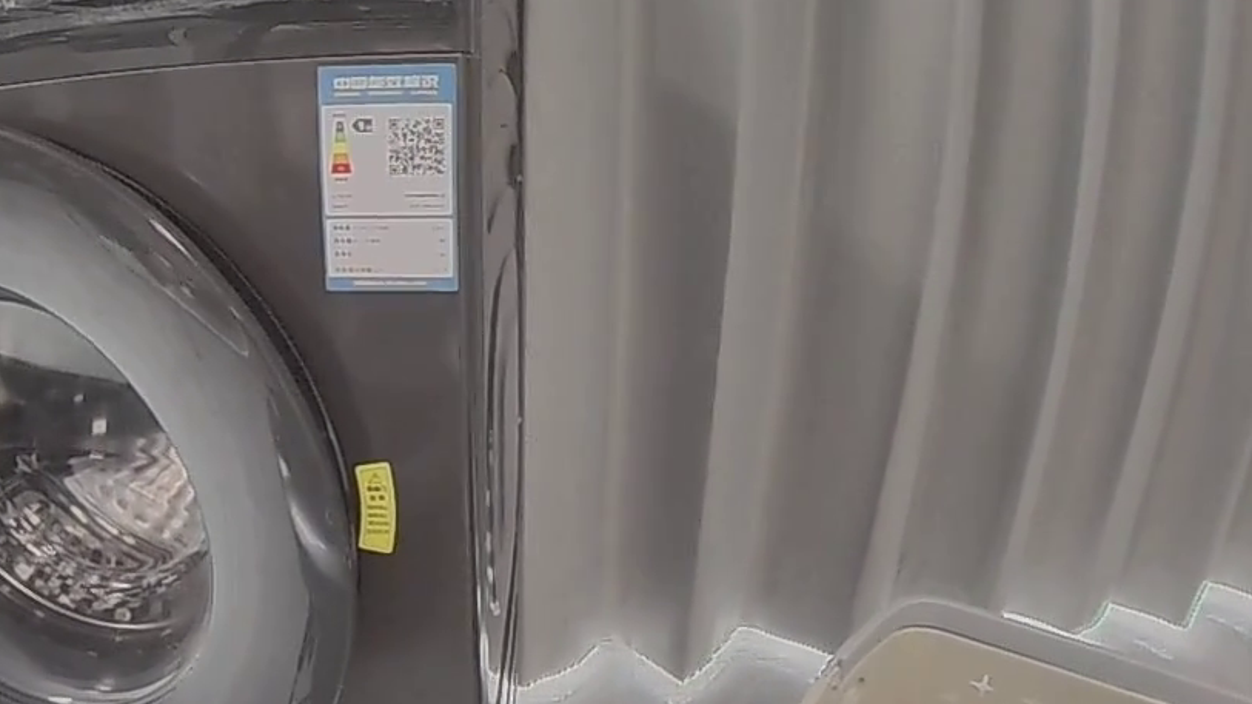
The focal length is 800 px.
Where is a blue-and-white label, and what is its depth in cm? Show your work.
Pixel: (387, 116)
Edges: (387, 65), (388, 290)
Size in pixels = √((388 - 387)² + (290 - 65)²) = 225 px
Physical size ≈ 10.8 cm
Distance from the camera = focal length · physical size / size in pixels = 800 · 10.8 / 225 = 38.4 cm
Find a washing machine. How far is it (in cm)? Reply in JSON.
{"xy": [99, 182], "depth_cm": 34.0}
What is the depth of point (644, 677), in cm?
99.5
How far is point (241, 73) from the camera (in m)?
0.360
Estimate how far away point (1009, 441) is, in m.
0.891
